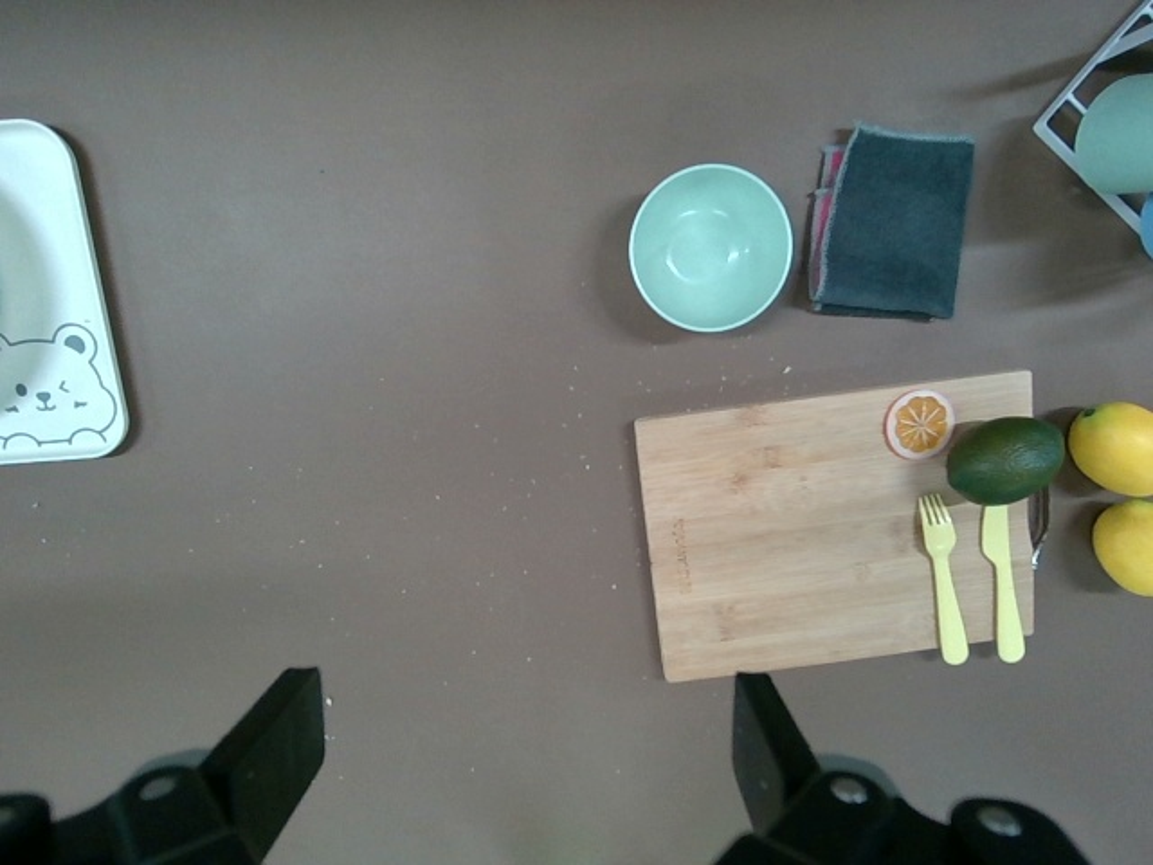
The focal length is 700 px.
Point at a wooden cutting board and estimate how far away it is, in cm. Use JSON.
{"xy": [786, 554], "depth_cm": 59.5}
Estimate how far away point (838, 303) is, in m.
0.543
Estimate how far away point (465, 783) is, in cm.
65.5
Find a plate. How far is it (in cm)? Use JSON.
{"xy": [62, 391], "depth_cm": 58.3}
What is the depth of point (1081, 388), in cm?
58.0
